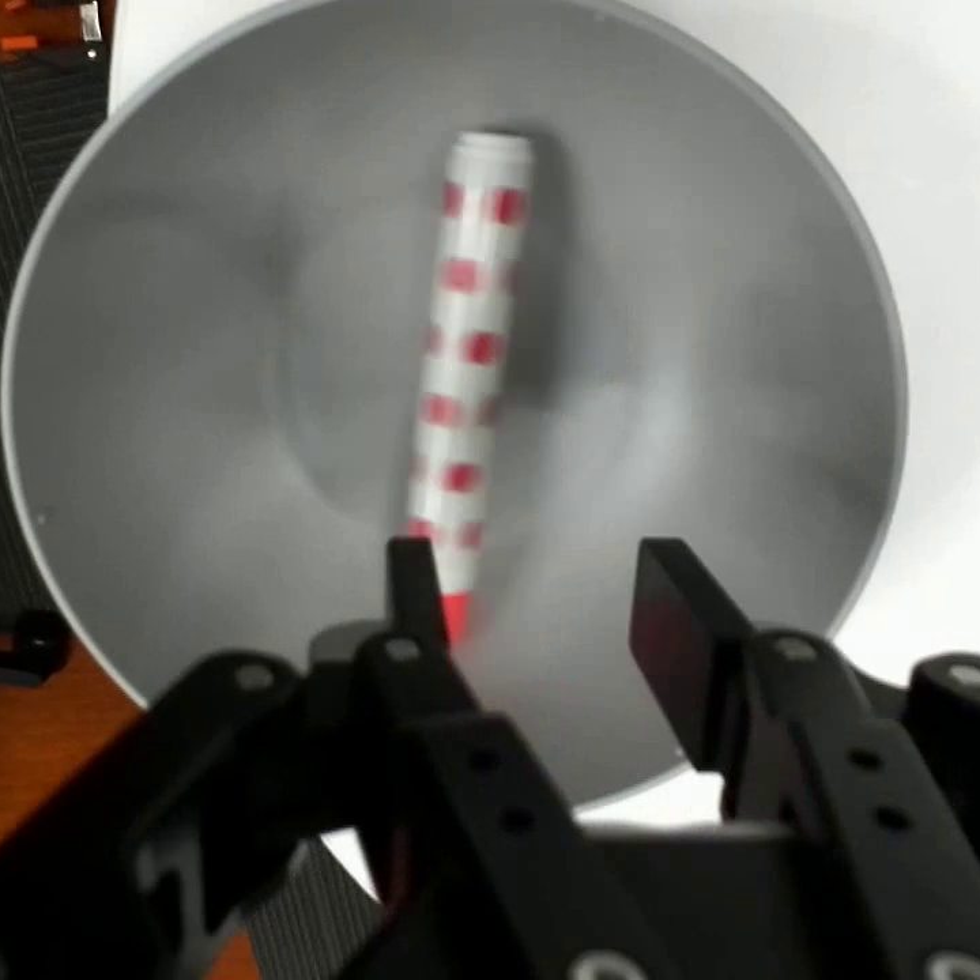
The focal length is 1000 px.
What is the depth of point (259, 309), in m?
0.238
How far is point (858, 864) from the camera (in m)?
0.080
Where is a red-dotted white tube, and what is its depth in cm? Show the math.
Pixel: (485, 206)
Opposite edges: (421, 381), (500, 391)
Span in the image = √((500 − 421)² + (391 − 381)²) = 80 px
Actual span ≈ 1.9 cm
Distance = focal length × actual span / span in the image = 1000 × 1.9 / 80 = 23.8 cm
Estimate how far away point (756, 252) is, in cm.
20.3
